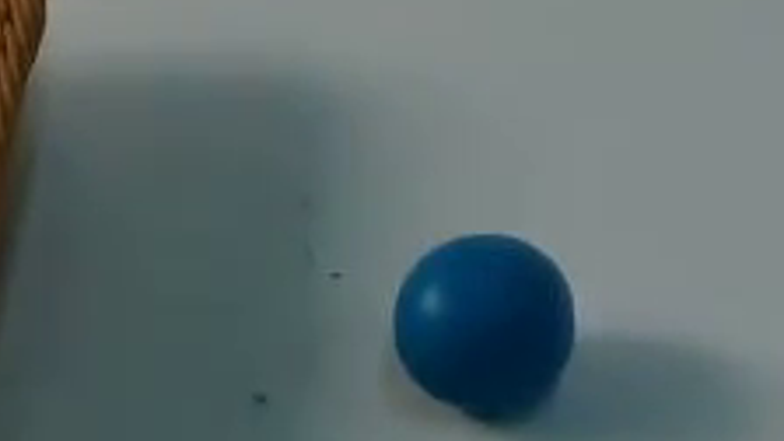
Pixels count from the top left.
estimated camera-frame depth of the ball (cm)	49.6
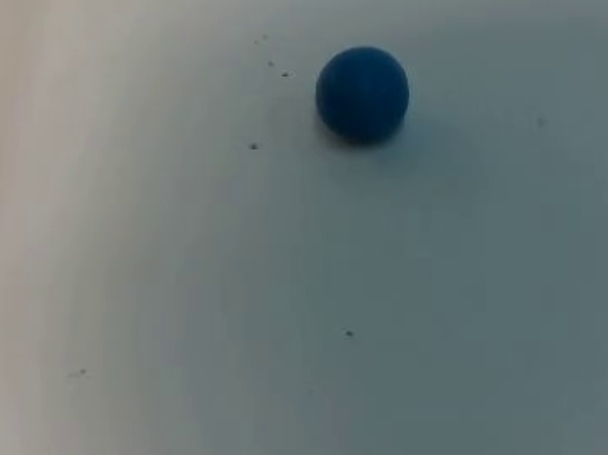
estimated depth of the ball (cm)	46.1
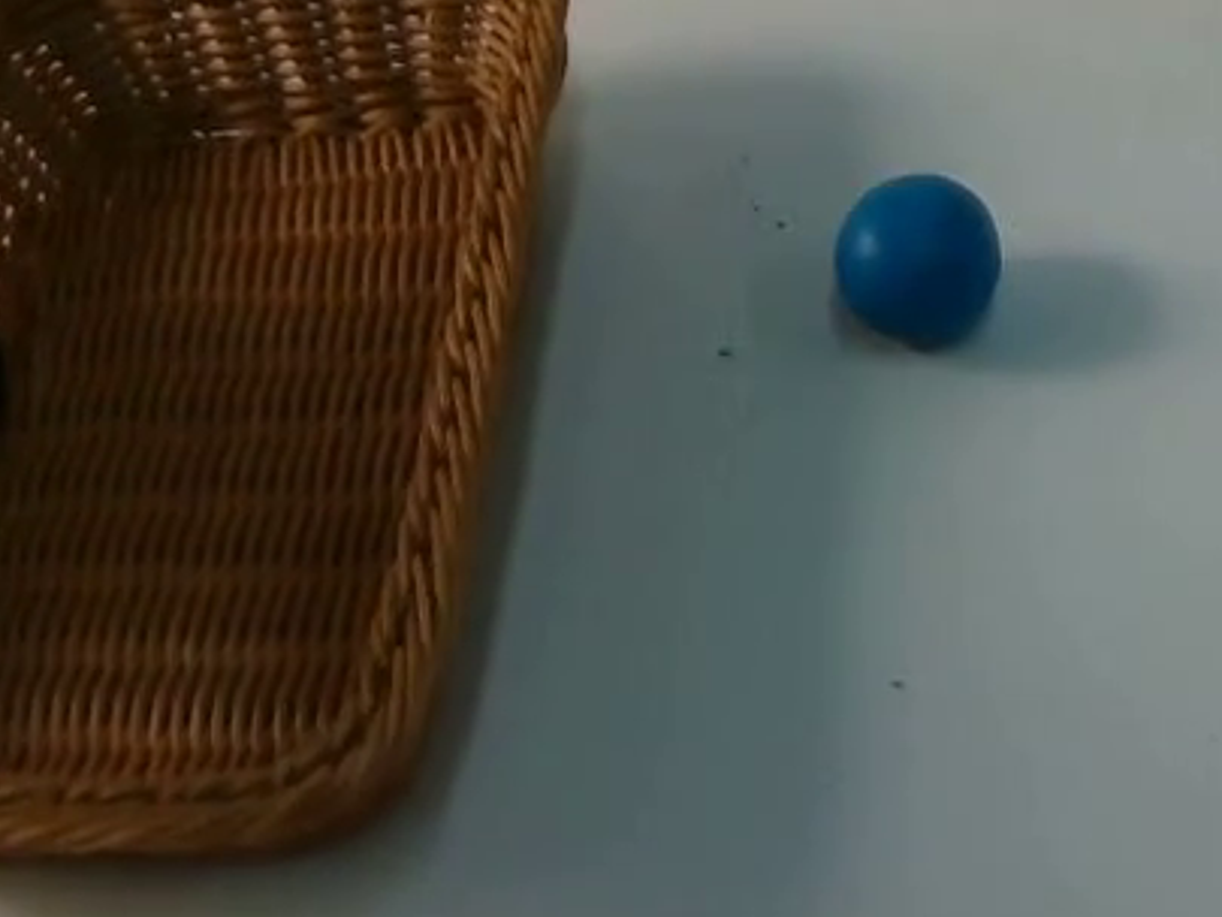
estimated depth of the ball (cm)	46.8
